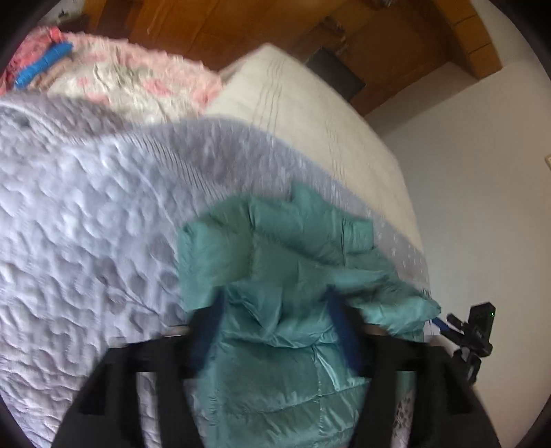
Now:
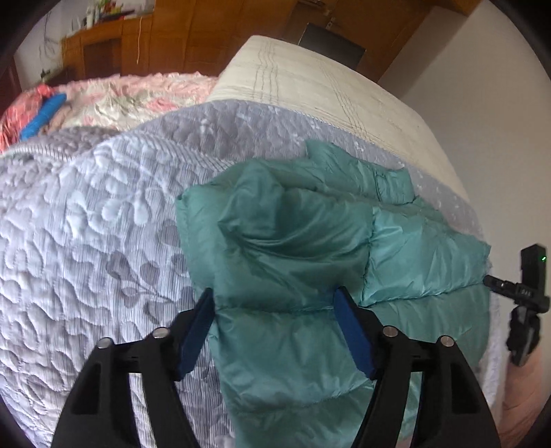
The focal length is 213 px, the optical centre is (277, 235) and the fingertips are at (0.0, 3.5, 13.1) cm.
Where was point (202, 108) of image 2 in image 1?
[209, 125]
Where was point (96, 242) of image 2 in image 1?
[88, 244]
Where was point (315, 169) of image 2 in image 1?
[296, 214]
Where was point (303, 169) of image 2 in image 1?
[287, 212]
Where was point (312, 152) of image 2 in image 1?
[295, 194]
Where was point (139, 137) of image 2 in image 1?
[147, 144]
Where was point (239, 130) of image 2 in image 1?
[236, 156]
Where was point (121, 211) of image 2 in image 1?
[116, 217]
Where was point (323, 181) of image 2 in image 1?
[301, 228]
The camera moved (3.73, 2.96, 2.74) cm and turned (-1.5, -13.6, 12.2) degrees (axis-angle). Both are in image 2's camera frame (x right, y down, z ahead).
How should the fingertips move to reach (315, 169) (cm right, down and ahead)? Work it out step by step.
Same point in image 1: (296, 214)
Lens distortion: too large to triangulate
Depth: about 22.8 cm
Right of the camera: about 4.3 cm
Down from the camera: about -7.3 cm
From the fingertips = (right, down, depth) - fingertips = (4.3, -7.3, 22.8) - (0.0, 3.5, 13.1) = (4.3, -10.8, 9.7) cm
Between the fingers? no
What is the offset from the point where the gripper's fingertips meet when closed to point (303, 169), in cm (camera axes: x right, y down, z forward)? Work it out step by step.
Same point in image 1: (287, 212)
Lens distortion: small
With the camera's turn undone = (287, 212) rotated by (1.5, 13.6, -12.2) degrees = (333, 198)
Disparity in x = 333 - 303 = 30 px
Pixels from centre = 333 - 277 = 56 px
Depth = (focal length * move right - pixels from centre * move ahead) / disparity = (213 * 3.73 - 56 * 2.74) / 30 = (794.49 - 153.44) / 30 = 641.05 / 30 = 21.4 cm
Right of the camera: about 2.8 cm
Down from the camera: about -6.9 cm
From the fingertips = (right, down, depth) - fingertips = (2.8, -6.9, 21.4) - (0.0, 3.5, 13.1) = (2.8, -10.4, 8.3) cm
Between the fingers? no
